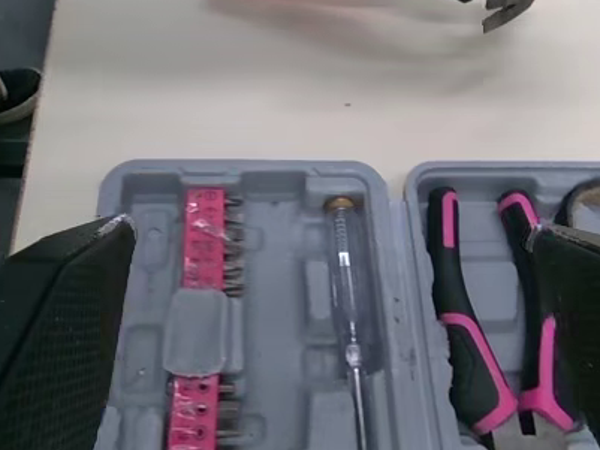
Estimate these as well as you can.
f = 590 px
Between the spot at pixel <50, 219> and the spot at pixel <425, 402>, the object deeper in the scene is the spot at pixel <50, 219>.
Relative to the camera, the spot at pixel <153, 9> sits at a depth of 313 millimetres.
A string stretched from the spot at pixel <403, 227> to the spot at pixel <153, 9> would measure 186 millimetres.
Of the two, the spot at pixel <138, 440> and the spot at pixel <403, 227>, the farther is the spot at pixel <403, 227>.
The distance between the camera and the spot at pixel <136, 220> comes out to 247 millimetres.
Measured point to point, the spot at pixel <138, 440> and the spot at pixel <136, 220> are 90 millimetres apart.
